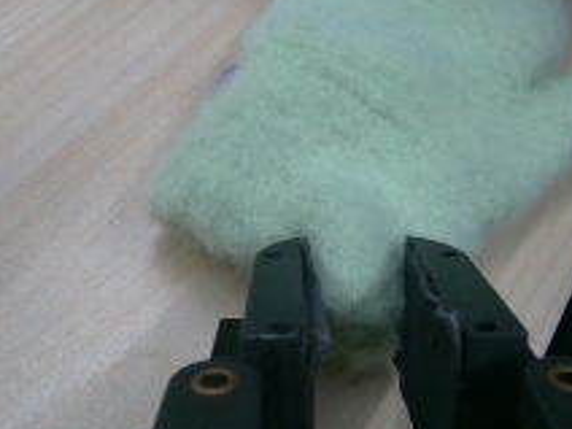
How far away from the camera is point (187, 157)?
0.325 feet

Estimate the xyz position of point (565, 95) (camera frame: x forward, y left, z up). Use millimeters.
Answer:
(127, -61, 26)

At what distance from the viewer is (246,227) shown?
0.093m

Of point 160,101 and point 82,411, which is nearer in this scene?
point 82,411

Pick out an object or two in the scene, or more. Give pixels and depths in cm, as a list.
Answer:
- pale green mitten [373,152]: 10.2 cm

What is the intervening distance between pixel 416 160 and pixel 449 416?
47 millimetres

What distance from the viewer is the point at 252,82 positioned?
0.347 ft

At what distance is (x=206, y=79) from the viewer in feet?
0.476

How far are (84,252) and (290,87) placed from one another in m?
0.052

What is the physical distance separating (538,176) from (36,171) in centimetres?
10.5

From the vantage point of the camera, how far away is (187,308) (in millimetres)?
114

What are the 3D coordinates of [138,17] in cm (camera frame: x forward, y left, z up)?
(15.3, 3.7, 5.0)

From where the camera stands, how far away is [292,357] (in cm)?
6.7

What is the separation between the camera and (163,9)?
0.511 ft

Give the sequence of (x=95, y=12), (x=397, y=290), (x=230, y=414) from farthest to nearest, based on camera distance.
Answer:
(x=95, y=12) > (x=397, y=290) > (x=230, y=414)

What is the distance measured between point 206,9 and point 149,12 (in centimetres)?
1.5

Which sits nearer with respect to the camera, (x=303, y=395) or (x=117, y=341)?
(x=303, y=395)

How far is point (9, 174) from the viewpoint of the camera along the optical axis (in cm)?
12.5
